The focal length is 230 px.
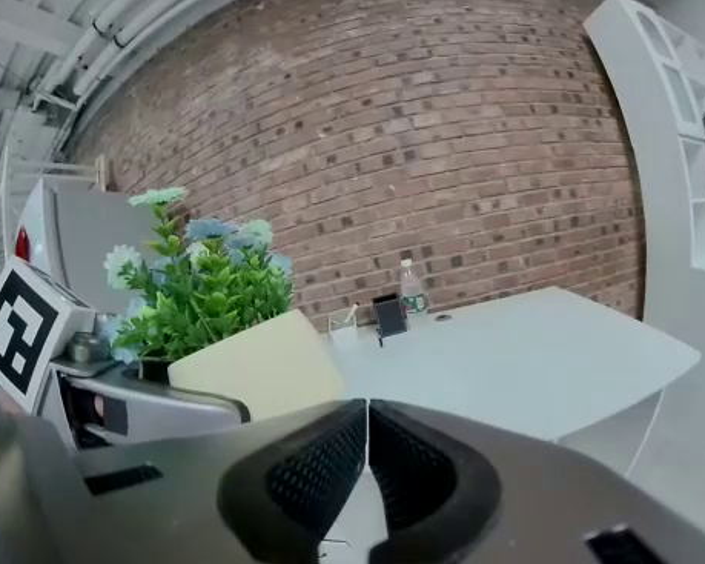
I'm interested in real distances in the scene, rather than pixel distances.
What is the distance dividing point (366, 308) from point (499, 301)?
0.503m

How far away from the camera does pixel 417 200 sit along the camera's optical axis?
0.781 meters

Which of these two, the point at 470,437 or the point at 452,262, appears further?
the point at 452,262

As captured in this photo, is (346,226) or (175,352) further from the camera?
(346,226)

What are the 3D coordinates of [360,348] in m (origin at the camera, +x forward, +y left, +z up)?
(0.715, -0.023, -0.209)

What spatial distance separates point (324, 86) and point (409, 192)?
1.760 ft

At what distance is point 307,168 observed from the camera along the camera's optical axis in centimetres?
82.2

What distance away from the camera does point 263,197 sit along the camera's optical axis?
0.871m

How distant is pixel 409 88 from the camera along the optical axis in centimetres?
70.1

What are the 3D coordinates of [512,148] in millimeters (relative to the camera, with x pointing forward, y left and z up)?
(680, -580, 504)

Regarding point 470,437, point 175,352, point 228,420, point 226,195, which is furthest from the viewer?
point 226,195

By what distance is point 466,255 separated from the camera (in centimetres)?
78.7

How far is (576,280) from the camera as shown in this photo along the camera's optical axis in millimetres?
716

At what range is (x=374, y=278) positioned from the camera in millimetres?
860

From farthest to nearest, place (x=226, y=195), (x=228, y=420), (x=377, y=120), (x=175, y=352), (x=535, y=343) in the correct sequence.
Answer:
(x=226, y=195) > (x=377, y=120) > (x=535, y=343) > (x=175, y=352) > (x=228, y=420)

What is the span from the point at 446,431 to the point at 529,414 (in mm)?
376

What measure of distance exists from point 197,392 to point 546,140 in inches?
45.37

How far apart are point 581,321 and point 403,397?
1.717 ft

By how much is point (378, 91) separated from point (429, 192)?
0.433m

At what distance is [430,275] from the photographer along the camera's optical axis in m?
0.823

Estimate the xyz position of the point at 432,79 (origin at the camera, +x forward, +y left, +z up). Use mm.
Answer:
(678, -282, 762)

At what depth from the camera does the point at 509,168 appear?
2.288 feet

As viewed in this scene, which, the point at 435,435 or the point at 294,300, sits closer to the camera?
the point at 435,435
